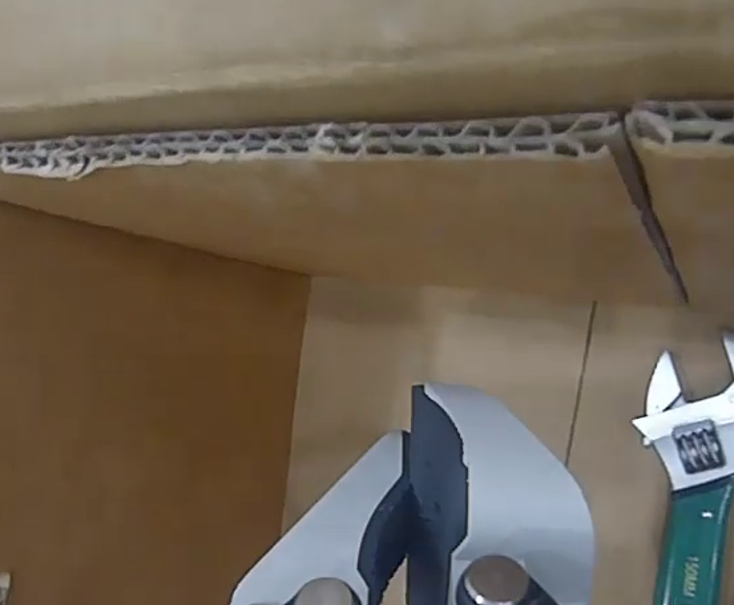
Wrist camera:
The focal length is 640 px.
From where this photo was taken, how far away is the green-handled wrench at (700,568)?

18.2 cm.

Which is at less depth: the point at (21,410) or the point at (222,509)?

The point at (21,410).

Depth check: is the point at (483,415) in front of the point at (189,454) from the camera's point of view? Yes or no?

Yes.

